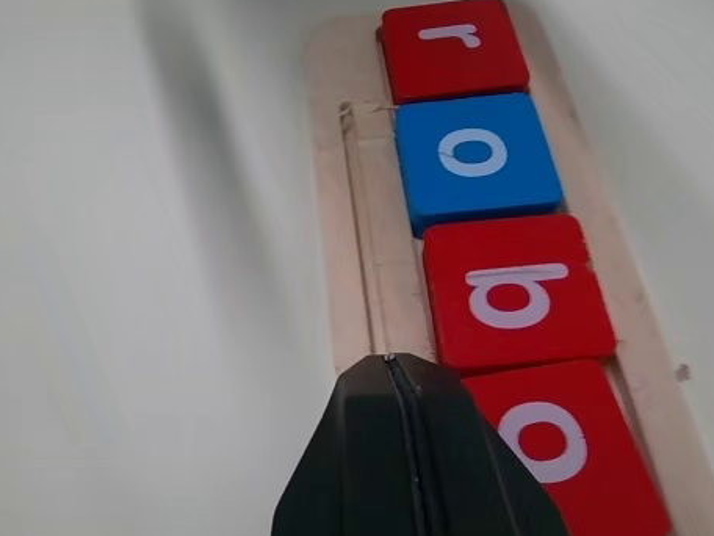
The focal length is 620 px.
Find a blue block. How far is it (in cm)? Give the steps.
Position in the image: (476, 154)
Edge pixels: (403, 172), (546, 145)
Apparent size = √((546 − 403)² + (172 − 145)²) = 146 px
Physical size ≈ 3.1 cm
Distance from the camera = focal length × physical size ÷ apparent size = 620 × 3.1 ÷ 146 = 13.2 cm
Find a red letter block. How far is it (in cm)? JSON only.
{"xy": [556, 412], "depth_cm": 10.6}
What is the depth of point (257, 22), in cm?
17.1
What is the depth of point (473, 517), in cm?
6.2
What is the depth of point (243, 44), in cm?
16.8
